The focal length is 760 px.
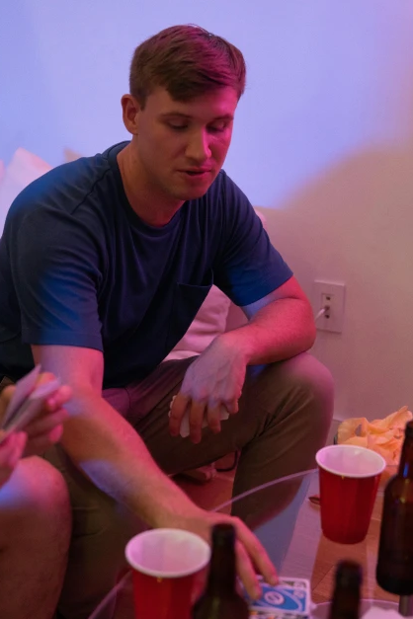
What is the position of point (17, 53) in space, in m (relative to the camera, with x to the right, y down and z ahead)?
(-0.69, -0.93, 2.77)

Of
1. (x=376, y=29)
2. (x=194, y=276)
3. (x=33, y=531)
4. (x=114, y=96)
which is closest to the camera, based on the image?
(x=33, y=531)

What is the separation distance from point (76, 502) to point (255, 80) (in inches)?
57.9

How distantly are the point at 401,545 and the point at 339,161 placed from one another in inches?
58.3

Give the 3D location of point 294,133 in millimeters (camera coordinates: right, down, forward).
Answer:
(266, -529, 2298)

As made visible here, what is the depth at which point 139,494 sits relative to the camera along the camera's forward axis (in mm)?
1104

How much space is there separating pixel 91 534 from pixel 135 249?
56cm

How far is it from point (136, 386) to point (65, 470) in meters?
0.32

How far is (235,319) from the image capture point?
2.42 meters

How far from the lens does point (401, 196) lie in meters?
2.18

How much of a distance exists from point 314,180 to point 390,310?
1.48 feet

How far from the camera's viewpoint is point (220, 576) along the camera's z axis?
2.30ft

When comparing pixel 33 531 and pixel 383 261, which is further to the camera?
pixel 383 261

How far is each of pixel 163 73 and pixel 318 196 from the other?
3.22ft

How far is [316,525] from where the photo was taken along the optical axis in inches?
45.3

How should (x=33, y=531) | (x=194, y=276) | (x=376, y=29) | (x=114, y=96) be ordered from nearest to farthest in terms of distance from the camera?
(x=33, y=531), (x=194, y=276), (x=376, y=29), (x=114, y=96)

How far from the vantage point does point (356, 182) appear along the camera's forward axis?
7.31 feet

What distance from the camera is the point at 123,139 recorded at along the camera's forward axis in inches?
103

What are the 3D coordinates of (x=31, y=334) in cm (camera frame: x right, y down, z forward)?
(-31, 4, 133)

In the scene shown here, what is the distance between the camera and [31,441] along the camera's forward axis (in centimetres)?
105

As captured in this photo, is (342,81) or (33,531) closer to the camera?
(33,531)

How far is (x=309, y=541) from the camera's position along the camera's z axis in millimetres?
1141

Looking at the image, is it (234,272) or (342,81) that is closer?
(234,272)
